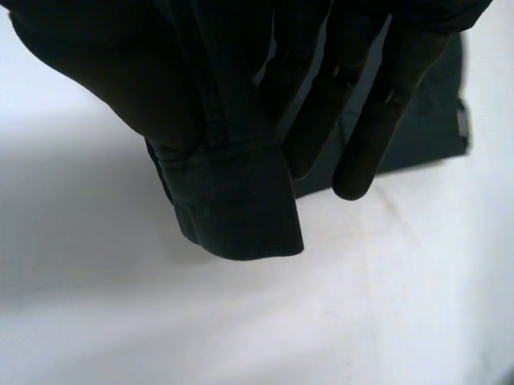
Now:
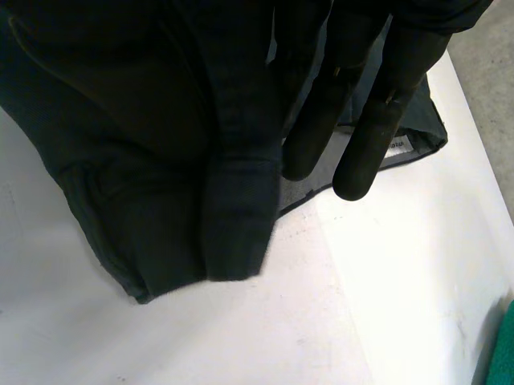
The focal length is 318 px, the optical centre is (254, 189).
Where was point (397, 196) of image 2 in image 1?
[445, 228]
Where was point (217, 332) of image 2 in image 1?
[269, 289]
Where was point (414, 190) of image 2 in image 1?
[467, 226]
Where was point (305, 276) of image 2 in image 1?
[342, 270]
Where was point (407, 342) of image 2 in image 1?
[424, 351]
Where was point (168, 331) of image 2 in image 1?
[239, 278]
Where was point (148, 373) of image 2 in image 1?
[222, 299]
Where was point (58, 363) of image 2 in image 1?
[177, 276]
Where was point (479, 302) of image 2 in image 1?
out of view
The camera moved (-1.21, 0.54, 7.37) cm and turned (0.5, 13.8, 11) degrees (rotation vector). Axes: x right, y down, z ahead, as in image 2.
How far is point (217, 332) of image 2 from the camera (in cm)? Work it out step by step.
Match in image 1: (269, 289)
Lens distortion: small
Without the rotation = (269, 289) rotated by (-0.5, -13.8, -11) degrees = (212, 296)
Disparity in y = 296 - 332 = -36 px
Pixels from centre = 296 - 189 = 107 px
Depth = (focal length * move down - pixels from centre * move ahead) / disparity = (318 * 0.54 - 107 * 7.37) / (-36) = (171.72 - 788.59) / (-36) = -616.87 / (-36) = 17.1 cm
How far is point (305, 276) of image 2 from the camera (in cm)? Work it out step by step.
Match in image 1: (342, 270)
Lens distortion: small
Without the rotation = (342, 270) rotated by (-0.5, -13.8, -11) degrees = (277, 259)
Disparity in x = 277 - 305 = -28 px
Pixels from centre = 277 - 254 = 23 px
Depth = (focal length * move right - pixels from centre * move ahead) / disparity = (318 * (-1.21) - 23 * 7.37) / (-28) = (-384.78 - 169.51) / (-28) = -554.29 / (-28) = 19.8 cm
